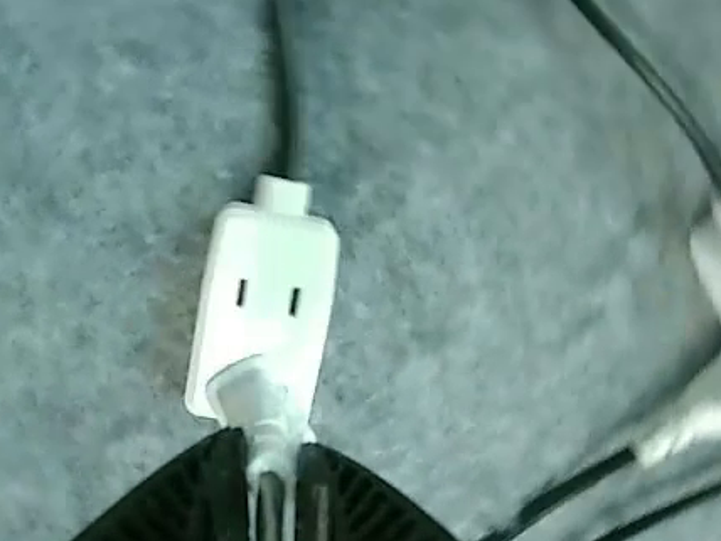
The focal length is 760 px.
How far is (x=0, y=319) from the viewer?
0.175 m

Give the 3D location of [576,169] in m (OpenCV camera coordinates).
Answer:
(0.052, -0.024, 0.188)

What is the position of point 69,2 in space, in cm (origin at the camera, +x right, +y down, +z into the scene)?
(-6.1, -5.6, 16.2)

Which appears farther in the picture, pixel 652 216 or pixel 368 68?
pixel 652 216

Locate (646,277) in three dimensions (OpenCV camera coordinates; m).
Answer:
(0.073, 0.002, 0.198)

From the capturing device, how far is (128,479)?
0.190 m

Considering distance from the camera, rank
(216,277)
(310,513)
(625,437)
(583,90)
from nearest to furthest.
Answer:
(310,513) < (216,277) < (583,90) < (625,437)

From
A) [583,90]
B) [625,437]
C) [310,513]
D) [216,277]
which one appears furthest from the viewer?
[625,437]

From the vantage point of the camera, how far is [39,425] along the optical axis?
183 mm

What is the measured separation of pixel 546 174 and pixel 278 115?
6.6 centimetres

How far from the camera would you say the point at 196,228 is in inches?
6.99

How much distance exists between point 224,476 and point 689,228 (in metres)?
0.140

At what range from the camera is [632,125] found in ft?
0.616

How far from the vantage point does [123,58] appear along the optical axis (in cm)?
16.6

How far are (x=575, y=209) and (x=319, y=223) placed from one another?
0.066 m

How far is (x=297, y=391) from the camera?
0.173 m

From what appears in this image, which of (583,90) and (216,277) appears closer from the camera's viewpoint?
(216,277)

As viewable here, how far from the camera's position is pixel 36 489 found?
7.37 inches

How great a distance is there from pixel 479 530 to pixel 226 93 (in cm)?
13.4

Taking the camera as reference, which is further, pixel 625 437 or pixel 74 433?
pixel 625 437

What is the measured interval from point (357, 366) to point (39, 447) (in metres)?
0.082

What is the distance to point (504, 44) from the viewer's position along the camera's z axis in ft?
0.585
